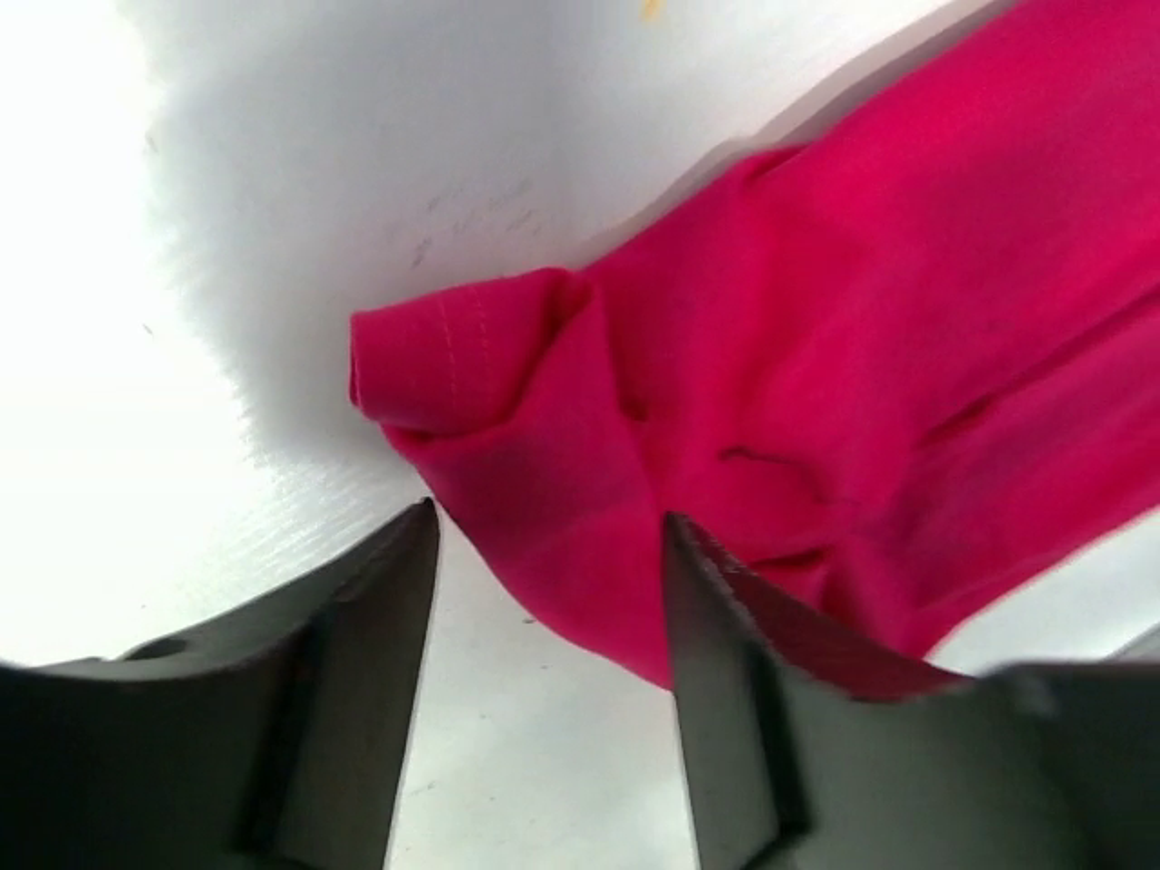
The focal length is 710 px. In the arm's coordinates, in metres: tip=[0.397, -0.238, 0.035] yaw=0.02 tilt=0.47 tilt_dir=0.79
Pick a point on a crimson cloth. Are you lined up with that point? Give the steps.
Crimson cloth: at (876, 357)
Where the gripper would land: (540, 506)
Gap right in the picture ~ 0.093 m
Gap up in the picture ~ 0.016 m
Picture right, in the arm's axes = (cos(yaw), sin(yaw)) = (cos(0.02), sin(0.02)) = (1.000, 0.020)
Picture up, in the arm's axes = (-sin(yaw), cos(yaw)) = (-0.020, 1.000)
Move = gap right * picture right + gap up * picture up = 0.093 * (1.000, 0.020) + 0.016 * (-0.020, 1.000) = (0.093, 0.018) m
Goal = tip + move = (0.397, -0.238) + (0.093, 0.018) = (0.490, -0.220) m
Length of the move = sqrt(0.093**2 + 0.018**2) = 0.095 m
Lined up (within 0.02 m)? 0.095 >= 0.02, so no
